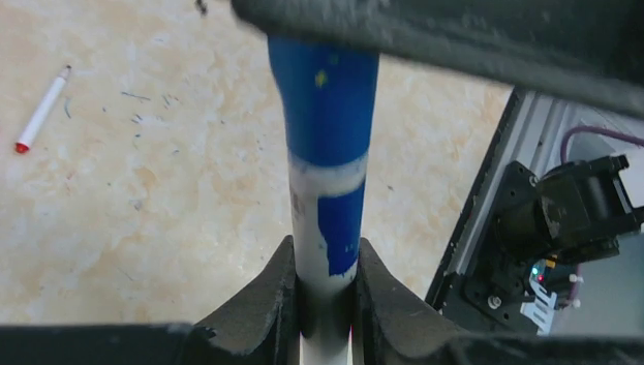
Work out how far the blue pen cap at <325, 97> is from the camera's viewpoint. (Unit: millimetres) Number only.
65
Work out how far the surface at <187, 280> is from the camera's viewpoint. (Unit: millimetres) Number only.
359
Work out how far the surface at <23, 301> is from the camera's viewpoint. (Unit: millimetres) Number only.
312
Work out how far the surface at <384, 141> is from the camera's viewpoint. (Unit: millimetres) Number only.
489
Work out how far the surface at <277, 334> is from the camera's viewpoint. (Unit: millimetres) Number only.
86
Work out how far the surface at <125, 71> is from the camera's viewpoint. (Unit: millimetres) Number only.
404
